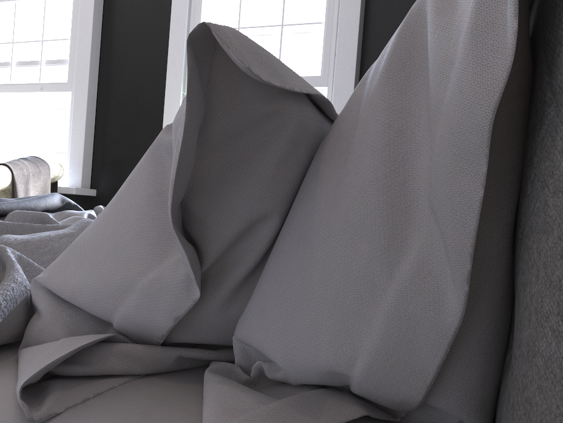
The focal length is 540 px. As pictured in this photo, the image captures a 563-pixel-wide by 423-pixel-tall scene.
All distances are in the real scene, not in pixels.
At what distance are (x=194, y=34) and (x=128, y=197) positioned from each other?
32 cm

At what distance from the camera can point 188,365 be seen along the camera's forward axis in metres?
0.71

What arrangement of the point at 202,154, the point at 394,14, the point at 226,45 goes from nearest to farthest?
the point at 226,45, the point at 202,154, the point at 394,14

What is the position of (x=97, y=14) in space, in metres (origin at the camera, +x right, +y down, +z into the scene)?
(-1.88, -2.00, 5.56)

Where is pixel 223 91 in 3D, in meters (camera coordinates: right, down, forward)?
(-0.06, -0.12, 0.55)

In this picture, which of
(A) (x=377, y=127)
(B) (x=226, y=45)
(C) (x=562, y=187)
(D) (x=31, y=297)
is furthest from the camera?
(D) (x=31, y=297)

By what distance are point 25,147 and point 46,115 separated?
1.47 ft

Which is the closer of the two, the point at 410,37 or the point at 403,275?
the point at 403,275

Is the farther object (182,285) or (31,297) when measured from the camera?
(31,297)

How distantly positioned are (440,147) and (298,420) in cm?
27

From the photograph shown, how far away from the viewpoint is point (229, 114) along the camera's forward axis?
1.87ft

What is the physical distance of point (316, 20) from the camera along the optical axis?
4642 mm

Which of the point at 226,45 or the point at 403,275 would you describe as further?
the point at 403,275

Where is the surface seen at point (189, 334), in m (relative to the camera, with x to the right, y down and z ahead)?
(-0.12, 0.16, 0.68)

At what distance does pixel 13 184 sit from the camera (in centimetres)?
422

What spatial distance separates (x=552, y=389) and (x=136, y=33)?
18.7 ft

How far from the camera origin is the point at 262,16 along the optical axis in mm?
4838

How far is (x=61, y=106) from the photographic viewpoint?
18.9ft

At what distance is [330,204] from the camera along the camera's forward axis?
548mm

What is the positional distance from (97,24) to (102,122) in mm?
998

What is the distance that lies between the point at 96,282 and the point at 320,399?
0.33 metres

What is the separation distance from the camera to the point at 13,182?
166 inches

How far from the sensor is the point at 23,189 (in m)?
4.30
